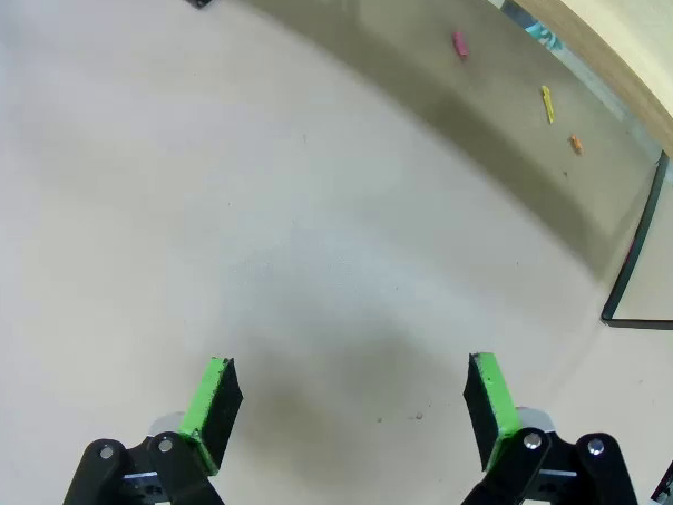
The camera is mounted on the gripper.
Give the depth of pixel (140, 18) relative to the camera.
Answer:
25 cm.
Need depth of pixel (347, 295) from the camera.
Answer:
25 cm.
Which is further off, pixel (41, 52) or pixel (641, 146)?
Answer:
Pixel (641, 146).
